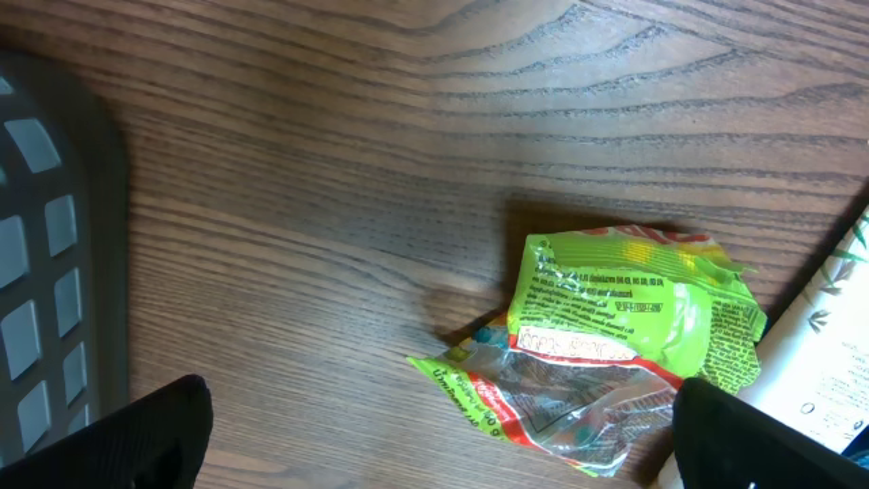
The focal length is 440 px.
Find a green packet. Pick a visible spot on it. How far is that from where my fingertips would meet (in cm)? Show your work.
Where the fingertips would meet: at (432, 402), depth ~ 9.5 cm
Green packet: at (632, 296), depth ~ 16.1 cm
Ahead = object depth - fingertip depth = 16.1 - 9.5 = 6.6 cm
Right of the fingertips ~ 7.3 cm
Down from the fingertips ~ -1.5 cm
Total distance = sqrt(ahead**2 + right**2 + down**2) = sqrt(6.6**2 + 7.3**2 + (-1.5)**2) = 10.0 cm
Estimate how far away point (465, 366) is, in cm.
20.2
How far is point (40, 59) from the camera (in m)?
0.191
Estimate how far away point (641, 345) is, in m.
0.169
